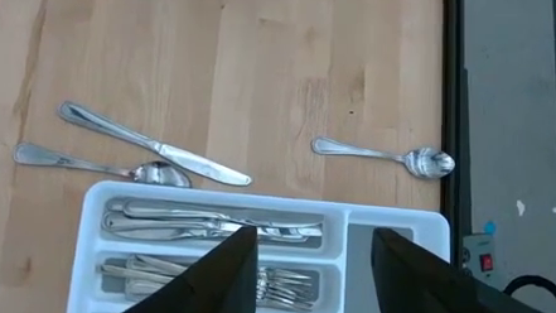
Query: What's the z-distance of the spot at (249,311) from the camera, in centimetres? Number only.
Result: 8.9
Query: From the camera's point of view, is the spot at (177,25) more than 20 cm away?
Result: Yes.
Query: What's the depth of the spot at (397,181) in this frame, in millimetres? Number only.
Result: 506
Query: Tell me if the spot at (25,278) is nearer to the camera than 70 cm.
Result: Yes.
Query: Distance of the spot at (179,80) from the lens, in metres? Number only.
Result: 0.466
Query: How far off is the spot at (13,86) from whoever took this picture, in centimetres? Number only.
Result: 42.3
